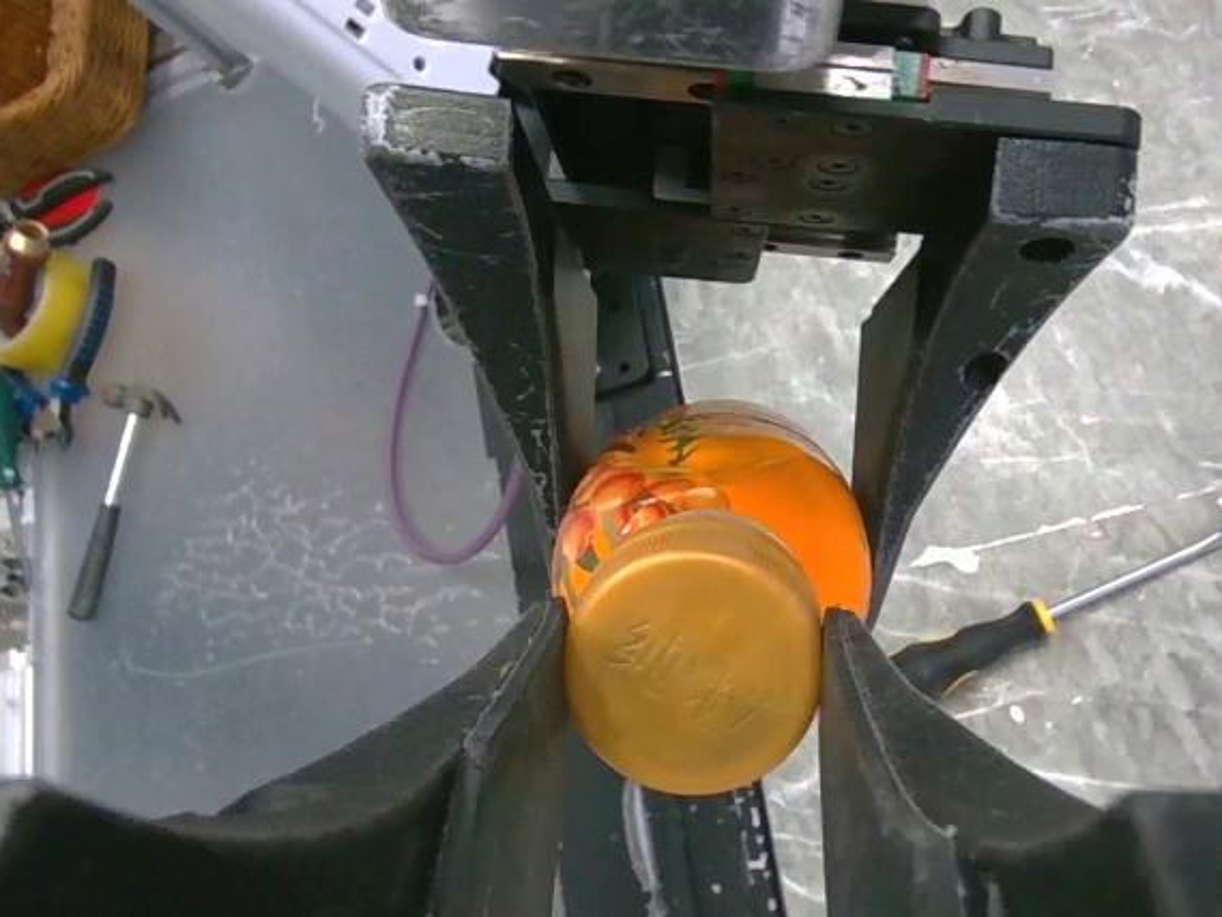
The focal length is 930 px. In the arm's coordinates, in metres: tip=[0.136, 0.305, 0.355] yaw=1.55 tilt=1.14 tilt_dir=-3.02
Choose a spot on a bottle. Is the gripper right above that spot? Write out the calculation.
Bottle: pixel (714, 537)
Spot straight below the gripper: (698, 628)
Gap right in the image ≈ 0.007 m
Gap up in the image ≈ 0.011 m
Image right, in the arm's axes = (cos(yaw), sin(yaw)) = (cos(1.55), sin(1.55)) = (0.021, 1.000)
Image up, in the arm's axes = (-sin(yaw), cos(yaw)) = (-1.000, 0.021)
Move = gap right × image right + gap up × image up = 0.007 × (0.021, 1.000) + 0.011 × (-1.000, 0.021) = (-0.011, 0.007) m
Goal = tip + move = (0.136, 0.305) + (-0.011, 0.007) = (0.125, 0.312) m
Length of the move = √((-0.011)² + 0.007²) = 0.013 m
Lined up (within 0.02 m)? 0.013 < 0.02, so yes
